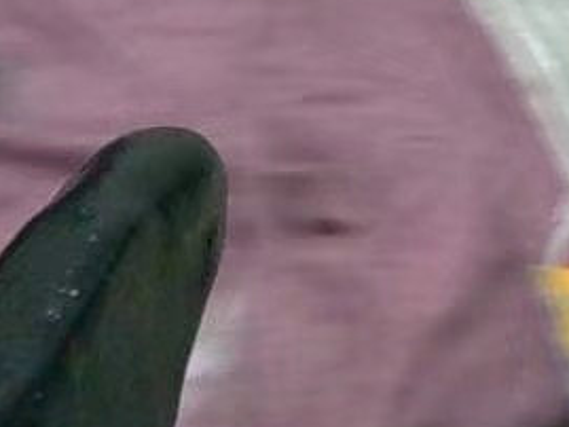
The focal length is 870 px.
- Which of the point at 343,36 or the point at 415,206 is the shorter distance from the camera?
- the point at 415,206
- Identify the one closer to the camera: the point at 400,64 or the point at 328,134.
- the point at 328,134
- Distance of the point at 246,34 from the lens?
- roughly 575 mm
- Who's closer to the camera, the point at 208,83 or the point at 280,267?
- the point at 280,267
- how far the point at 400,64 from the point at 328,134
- roughly 185 mm
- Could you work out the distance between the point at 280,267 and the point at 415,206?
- roughly 88 mm
